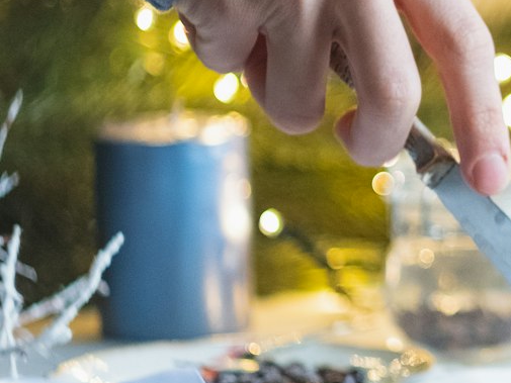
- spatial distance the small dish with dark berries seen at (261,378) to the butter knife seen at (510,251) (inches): 5.0
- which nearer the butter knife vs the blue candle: butter knife
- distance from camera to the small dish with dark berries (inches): 35.1
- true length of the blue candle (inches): 4.3
